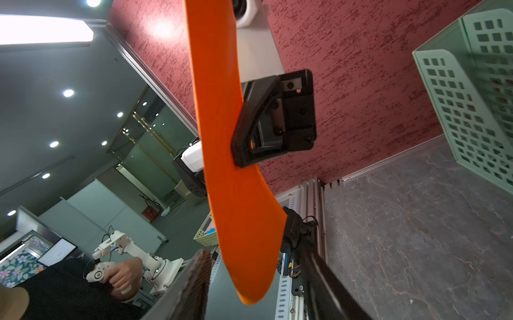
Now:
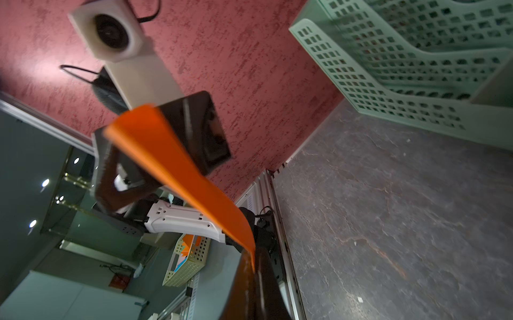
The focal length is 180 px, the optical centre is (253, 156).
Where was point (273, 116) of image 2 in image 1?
[346, 130]
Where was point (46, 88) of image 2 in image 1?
[157, 47]
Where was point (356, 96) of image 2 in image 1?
[465, 147]
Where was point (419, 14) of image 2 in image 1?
out of view
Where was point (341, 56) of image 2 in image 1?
[473, 102]
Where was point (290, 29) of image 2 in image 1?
[414, 52]
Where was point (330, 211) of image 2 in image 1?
[388, 254]
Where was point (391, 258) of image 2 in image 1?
out of view
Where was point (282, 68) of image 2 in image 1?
[376, 85]
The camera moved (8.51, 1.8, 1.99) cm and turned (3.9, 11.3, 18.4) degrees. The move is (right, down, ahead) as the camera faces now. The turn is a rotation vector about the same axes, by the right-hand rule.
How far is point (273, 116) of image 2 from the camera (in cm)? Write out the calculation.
In image 1: (346, 130)
Lens distortion: small
With the camera's turn undone = (346, 130) rotated by (-3.9, -11.3, -18.4) degrees = (295, 123)
Parallax in x = 295 - 273 = 22 px
Pixels from centre = 295 - 253 = 42 px
Depth = (focal length · move right - pixels from centre · move ahead) / parallax = (180 · 8.51 - 42 · 1.99) / 22 = (1531.8 - 83.58) / 22 = 1448.22 / 22 = 65.8 cm
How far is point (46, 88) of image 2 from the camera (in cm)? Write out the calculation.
In image 1: (157, 47)
Lens distortion: small, but non-square pixels can throw off triangulation
Depth ≈ 55.9 cm
